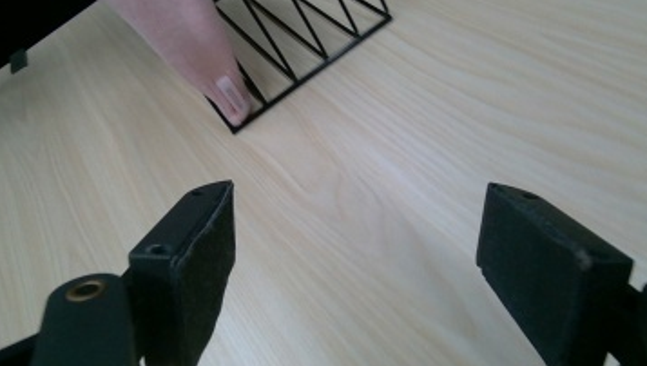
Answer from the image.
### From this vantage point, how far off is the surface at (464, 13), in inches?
~12.0 inches

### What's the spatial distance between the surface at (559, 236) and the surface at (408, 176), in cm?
~17.1 centimetres

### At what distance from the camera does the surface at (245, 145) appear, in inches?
~11.7 inches

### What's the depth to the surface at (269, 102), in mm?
~309 millimetres

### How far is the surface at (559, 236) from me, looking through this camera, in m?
~0.074 metres

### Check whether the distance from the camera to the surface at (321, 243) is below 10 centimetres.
No

